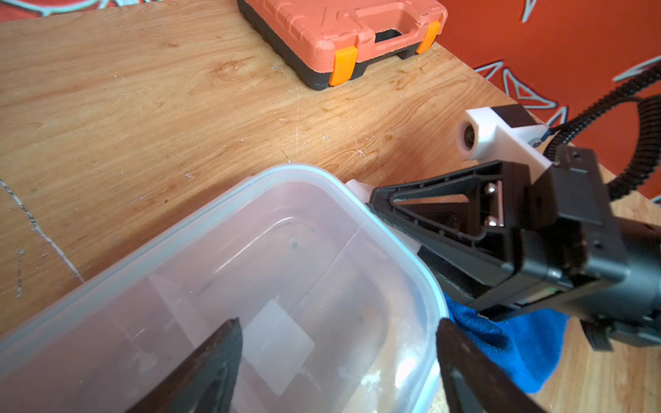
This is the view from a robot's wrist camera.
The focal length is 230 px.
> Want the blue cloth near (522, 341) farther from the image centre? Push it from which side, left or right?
left
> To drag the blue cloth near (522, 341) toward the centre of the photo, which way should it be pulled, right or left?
left
